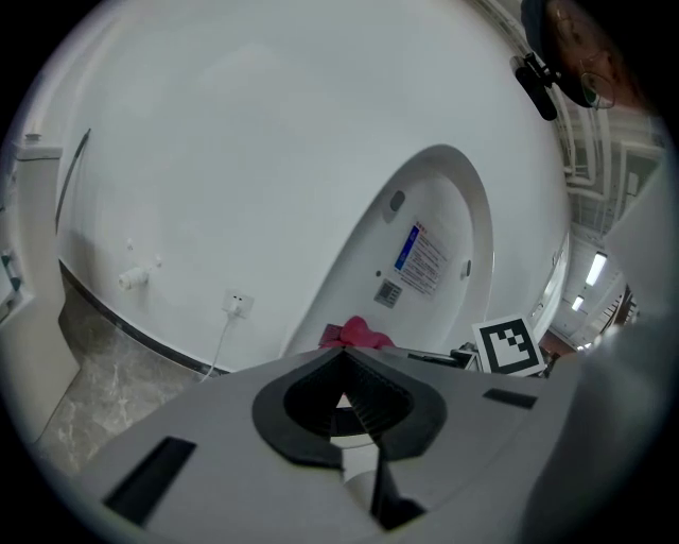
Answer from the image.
1. Could you figure out which of the spot at pixel (456,322) and the spot at pixel (216,317) is farther away?
The spot at pixel (216,317)
2. How far would I have to move to get from the spot at pixel (259,213) to the spot at pixel (260,298) in a straight line?
0.229 m
3. Looking at this photo, what's the depth of the spot at pixel (259,213)?
0.345 m
4. Distance of the spot at pixel (260,298) from the lens?
0.421 m
